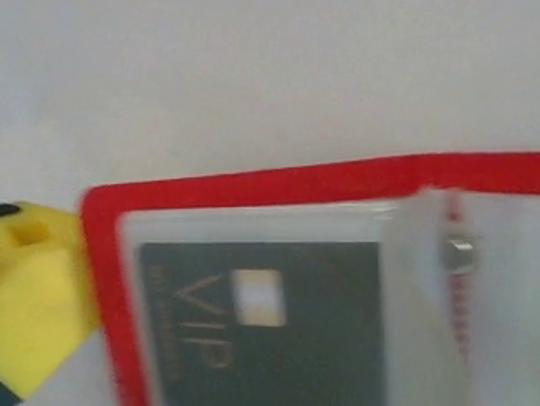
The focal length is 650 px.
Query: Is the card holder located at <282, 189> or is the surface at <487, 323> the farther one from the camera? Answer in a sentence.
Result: That's the card holder located at <282, 189>.
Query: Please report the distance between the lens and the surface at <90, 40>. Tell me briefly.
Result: Somewhere near 0.194 m.
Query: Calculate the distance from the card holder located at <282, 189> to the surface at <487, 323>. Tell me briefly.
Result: Just about 0.050 m.
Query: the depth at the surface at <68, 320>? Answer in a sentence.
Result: That's 0.177 m.
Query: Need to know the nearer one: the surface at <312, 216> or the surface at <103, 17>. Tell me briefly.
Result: Closer: the surface at <312, 216>
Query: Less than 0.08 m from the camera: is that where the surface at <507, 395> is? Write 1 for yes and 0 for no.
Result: 0
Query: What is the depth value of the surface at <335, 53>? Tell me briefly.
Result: Depth: 0.127 m.
